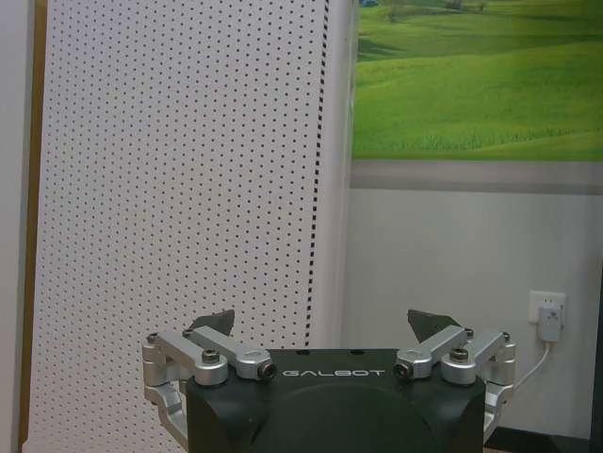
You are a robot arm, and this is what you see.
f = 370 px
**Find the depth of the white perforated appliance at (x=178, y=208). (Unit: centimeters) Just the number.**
60.3

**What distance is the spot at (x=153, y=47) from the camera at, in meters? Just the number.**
0.611

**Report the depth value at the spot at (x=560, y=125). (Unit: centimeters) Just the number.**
93.6

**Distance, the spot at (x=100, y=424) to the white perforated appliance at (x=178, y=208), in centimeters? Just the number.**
40.1

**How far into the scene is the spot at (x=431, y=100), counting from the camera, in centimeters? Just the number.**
100.7

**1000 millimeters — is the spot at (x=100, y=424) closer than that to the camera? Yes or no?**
Yes

